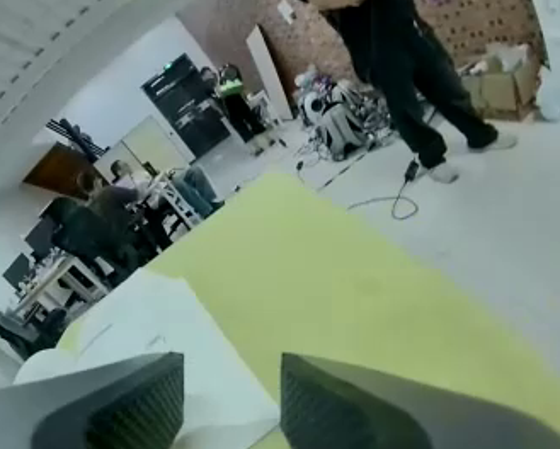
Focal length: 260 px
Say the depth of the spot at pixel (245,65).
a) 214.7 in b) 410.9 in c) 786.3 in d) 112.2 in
a
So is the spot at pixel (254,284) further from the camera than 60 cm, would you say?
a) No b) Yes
a
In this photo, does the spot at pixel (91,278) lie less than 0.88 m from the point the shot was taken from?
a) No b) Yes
a
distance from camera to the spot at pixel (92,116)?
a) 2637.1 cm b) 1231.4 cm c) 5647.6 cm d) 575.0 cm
d
